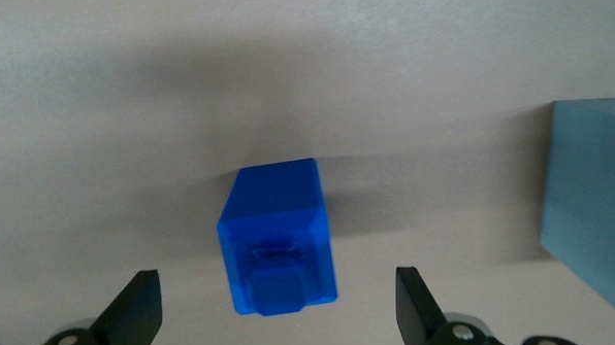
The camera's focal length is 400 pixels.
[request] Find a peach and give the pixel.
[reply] I don't see the peach anywhere in the frame.
[request] What lateral correction lines the TCP up with the pale block @ [591, 192] (mm)?
[reply] right: 149 millimetres
